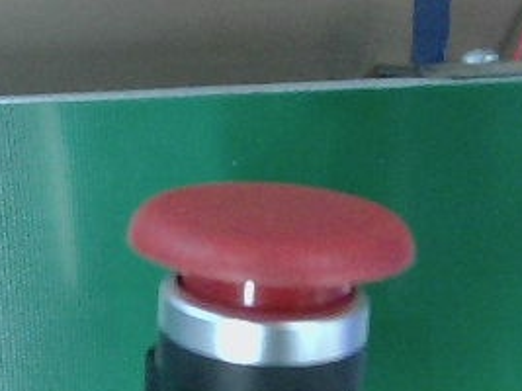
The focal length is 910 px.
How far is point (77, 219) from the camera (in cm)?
20.5
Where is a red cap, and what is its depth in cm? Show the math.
Position in the image: (262, 249)
Edges: (135, 248), (413, 248)
Size in the image = 413 - 135 = 278 px
True size ≈ 4.1 cm
Depth = focal length · true size / size in the image = 910 · 4.1 / 278 = 13.4 cm
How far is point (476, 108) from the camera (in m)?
0.197
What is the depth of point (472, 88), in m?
0.196
